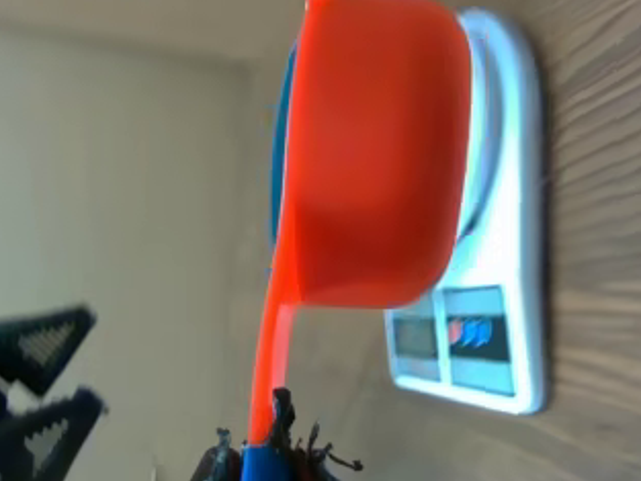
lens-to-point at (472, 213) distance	14 inches.
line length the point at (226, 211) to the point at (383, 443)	28 inches.
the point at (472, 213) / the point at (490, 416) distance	4 inches.
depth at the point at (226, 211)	45 inches.
